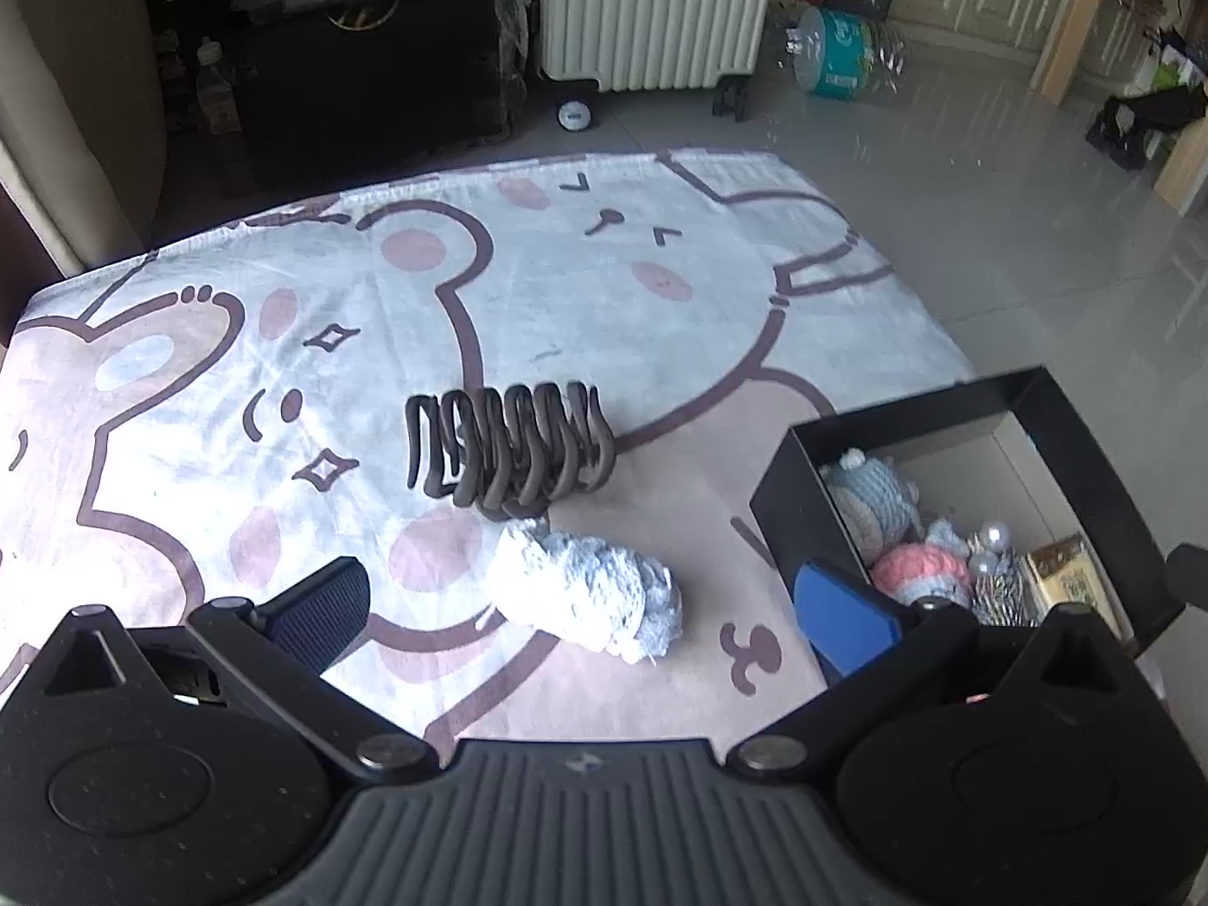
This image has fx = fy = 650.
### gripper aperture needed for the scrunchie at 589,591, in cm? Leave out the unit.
4.7

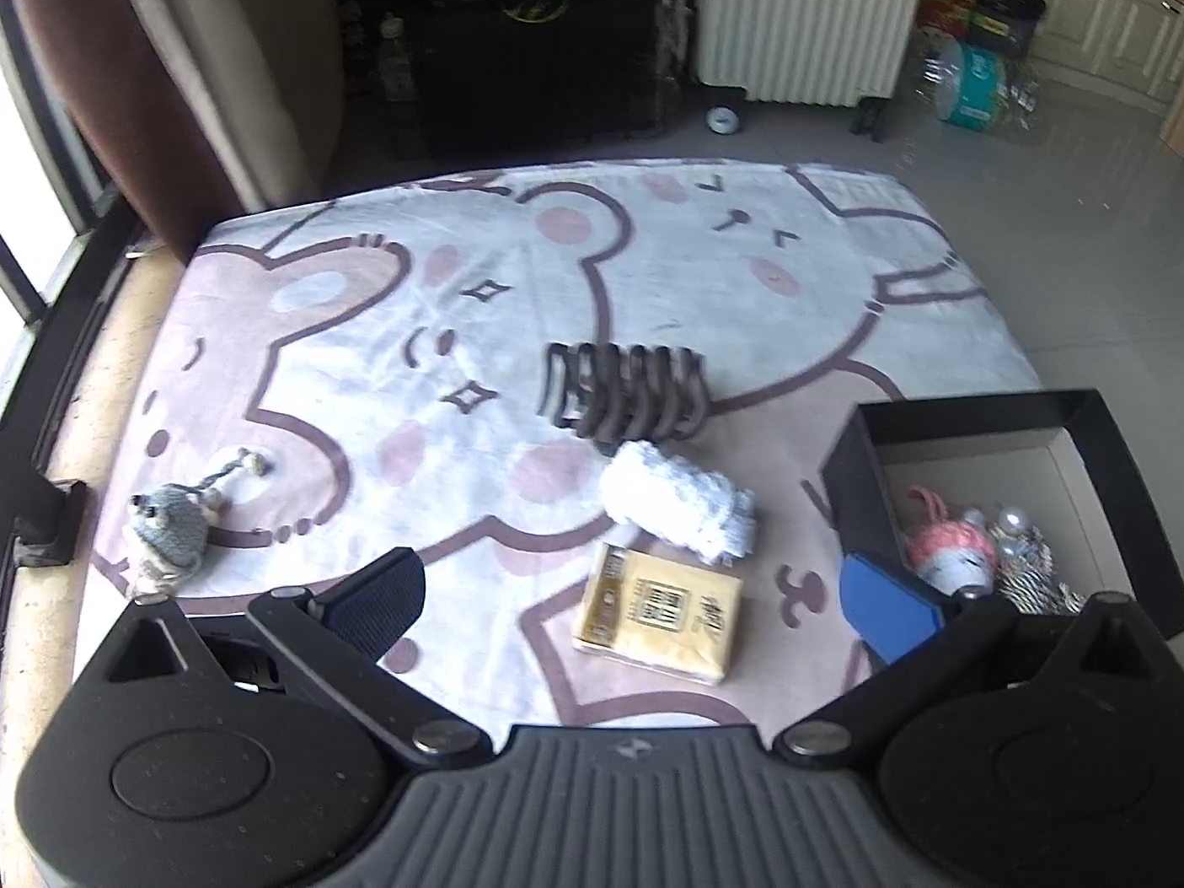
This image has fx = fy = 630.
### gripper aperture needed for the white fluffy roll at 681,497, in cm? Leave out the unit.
4.2

